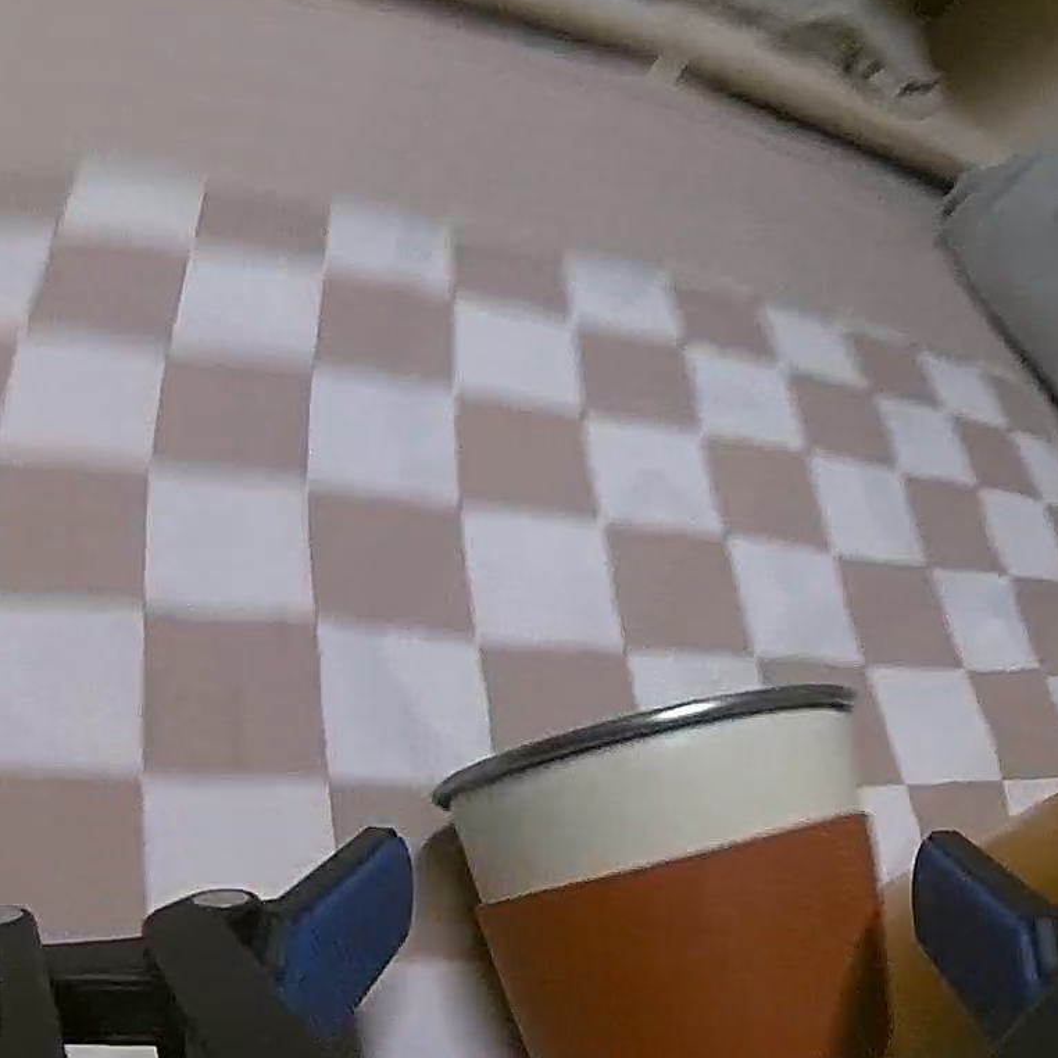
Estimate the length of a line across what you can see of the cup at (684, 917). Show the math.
Actual size: about 6.8 cm
Edges: (486, 947), (876, 890)
Size in the image = sqrt((876 - 486)^2 + (947 - 890)^2) = 394 px
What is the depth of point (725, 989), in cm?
15.5
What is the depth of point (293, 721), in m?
0.213
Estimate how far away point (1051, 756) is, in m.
0.326
